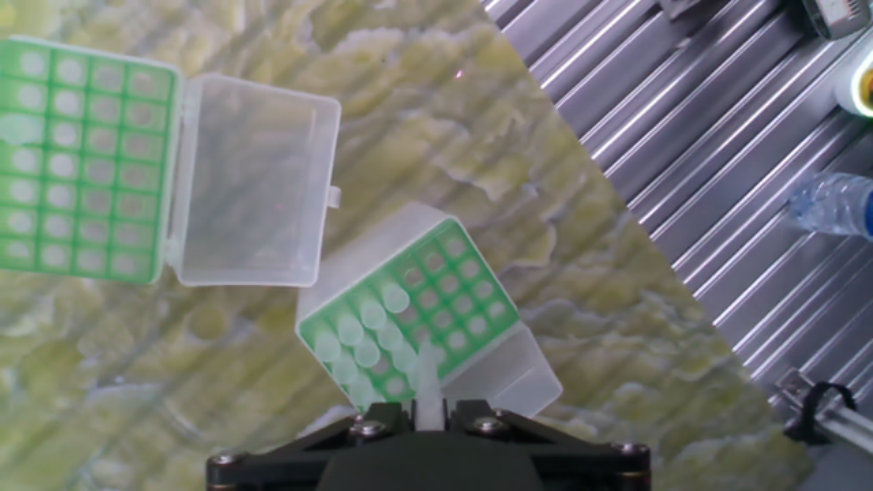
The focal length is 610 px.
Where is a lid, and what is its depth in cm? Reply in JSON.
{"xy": [255, 195], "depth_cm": 42.7}
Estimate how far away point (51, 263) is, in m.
0.339
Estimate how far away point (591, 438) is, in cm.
60.7
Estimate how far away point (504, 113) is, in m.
0.526
